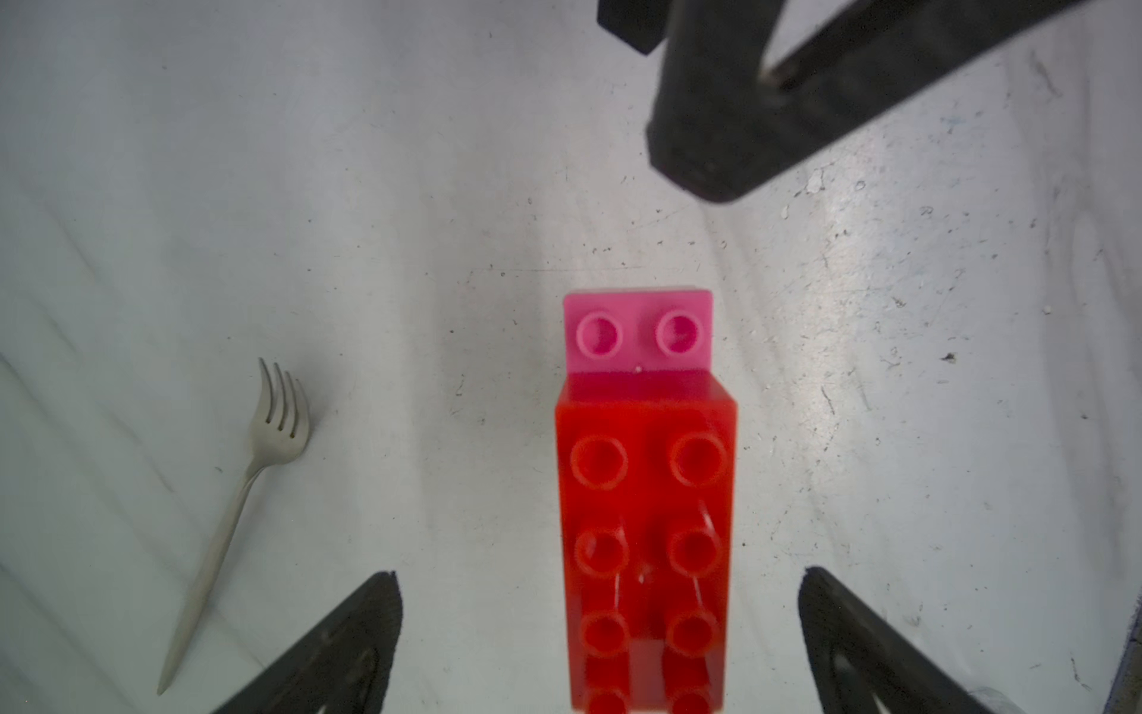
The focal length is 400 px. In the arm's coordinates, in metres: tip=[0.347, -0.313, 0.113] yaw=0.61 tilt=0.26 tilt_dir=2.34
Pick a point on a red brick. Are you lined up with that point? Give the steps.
Red brick: at (646, 525)
Where the gripper would land: (591, 585)
Offset right in the image ≈ 0.011 m
Offset up in the image ≈ 0.026 m
Image right, in the arm's axes = (cos(yaw), sin(yaw)) = (cos(0.61), sin(0.61)) = (0.820, 0.573)
Image up, in the arm's axes = (-sin(yaw), cos(yaw)) = (-0.573, 0.820)
Move = offset right * image right + offset up * image up = 0.011 * (0.820, 0.573) + 0.026 * (-0.573, 0.820) = (-0.006, 0.028) m
New position = tip + move = (0.347, -0.313) + (-0.006, 0.028) = (0.341, -0.285) m
Distance to move = sqrt((-0.006)^2 + 0.028^2) = 0.029 m
Lined up (within 0.02 m)? 0.029 >= 0.02, so no
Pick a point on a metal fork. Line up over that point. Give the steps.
Metal fork: at (248, 489)
Where the gripper would land: (591, 585)
Offset right in the image ≈ -0.164 m
Offset up in the image ≈ -0.023 m (measured parallel to the ground, though from here the point appears above the landing spot)
Image right, in the arm's axes = (cos(yaw), sin(yaw)) = (cos(0.61), sin(0.61)) = (0.820, 0.573)
Image up, in the arm's axes = (-sin(yaw), cos(yaw)) = (-0.573, 0.820)
Move = offset right * image right + offset up * image up = -0.164 * (0.820, 0.573) + (-0.023) * (-0.573, 0.820) = (-0.121, -0.113) m
New position = tip + move = (0.347, -0.313) + (-0.121, -0.113) = (0.226, -0.426) m
Distance to move = sqrt((-0.121)^2 + (-0.113)^2) = 0.166 m
Already lined up (within 0.02 m)? 0.166 >= 0.02, so no
